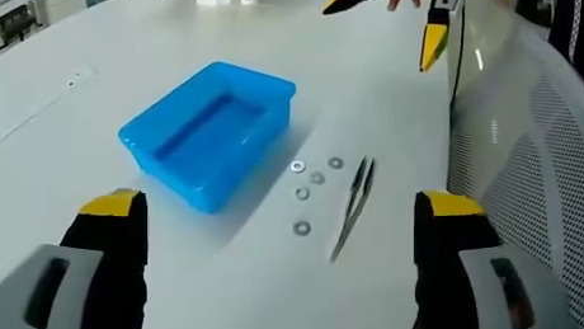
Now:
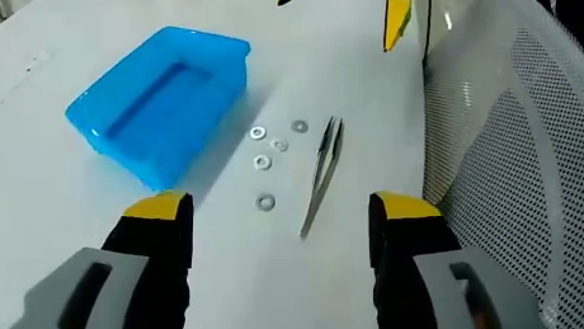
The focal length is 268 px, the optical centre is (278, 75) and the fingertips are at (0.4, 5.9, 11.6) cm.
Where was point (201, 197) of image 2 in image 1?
[242, 221]
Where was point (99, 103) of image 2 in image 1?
[151, 127]
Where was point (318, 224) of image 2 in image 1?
[347, 248]
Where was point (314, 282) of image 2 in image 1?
[339, 298]
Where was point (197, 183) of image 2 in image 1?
[240, 208]
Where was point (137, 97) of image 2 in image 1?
[185, 124]
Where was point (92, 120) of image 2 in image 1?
[143, 141]
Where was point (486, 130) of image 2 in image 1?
[504, 172]
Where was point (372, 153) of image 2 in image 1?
[399, 189]
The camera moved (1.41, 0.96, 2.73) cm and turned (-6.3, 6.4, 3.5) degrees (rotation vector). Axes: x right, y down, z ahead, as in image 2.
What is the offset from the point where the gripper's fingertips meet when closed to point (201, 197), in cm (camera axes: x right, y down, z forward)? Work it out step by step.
Match in image 1: (242, 221)
Lens distortion: too large to triangulate
Depth by eye ~ 19.2 cm
Right of the camera ~ -6.2 cm
Down from the camera ~ 9.8 cm
Offset = (right, down, depth) - fingertips = (-6.2, 9.8, 19.2) - (0.4, 5.9, 11.6) = (-6.6, 3.9, 7.6) cm
Between the fingers? no
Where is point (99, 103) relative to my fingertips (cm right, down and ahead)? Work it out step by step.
Match in image 1: (151, 127)
Lens distortion: too large to triangulate
Depth by eye ~ 22.5 cm
Right of the camera ~ -18.0 cm
Down from the camera ~ 2.9 cm
Offset = (right, down, depth) - fingertips = (-18.0, 2.9, 22.5) - (0.4, 5.9, 11.6) = (-18.4, -3.0, 10.9) cm
Between the fingers? no
